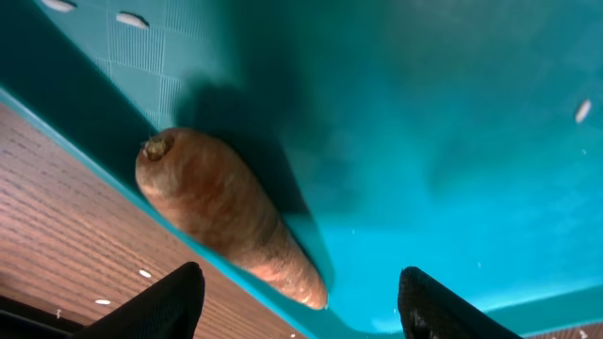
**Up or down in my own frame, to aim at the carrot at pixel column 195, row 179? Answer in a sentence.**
The answer is up.

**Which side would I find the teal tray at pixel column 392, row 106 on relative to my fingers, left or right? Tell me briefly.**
Right.

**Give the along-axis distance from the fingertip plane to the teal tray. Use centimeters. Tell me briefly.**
Approximately 2.1 cm.

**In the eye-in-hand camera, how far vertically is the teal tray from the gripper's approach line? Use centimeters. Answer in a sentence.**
Moving 4.9 cm up aligns it.

